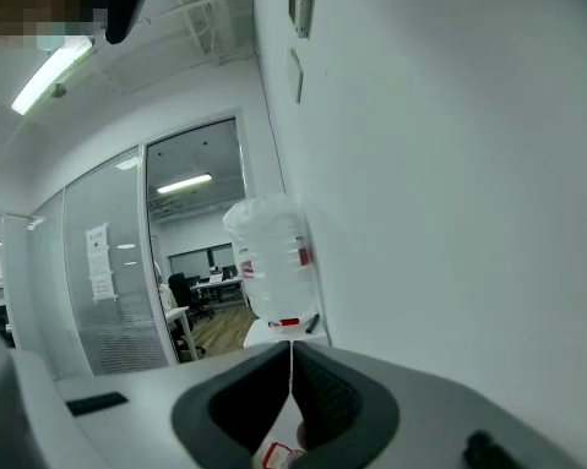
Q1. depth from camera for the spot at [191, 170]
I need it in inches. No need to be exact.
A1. It's 123 in away.

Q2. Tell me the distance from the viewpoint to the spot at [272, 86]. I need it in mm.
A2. It's about 746 mm away.

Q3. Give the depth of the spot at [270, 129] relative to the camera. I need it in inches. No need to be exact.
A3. Roughly 51 in from the viewpoint.

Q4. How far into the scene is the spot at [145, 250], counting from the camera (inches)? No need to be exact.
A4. 49 in from the camera.

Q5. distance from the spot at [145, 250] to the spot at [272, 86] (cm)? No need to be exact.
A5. It's about 144 cm.

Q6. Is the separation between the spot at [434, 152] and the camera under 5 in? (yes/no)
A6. Yes

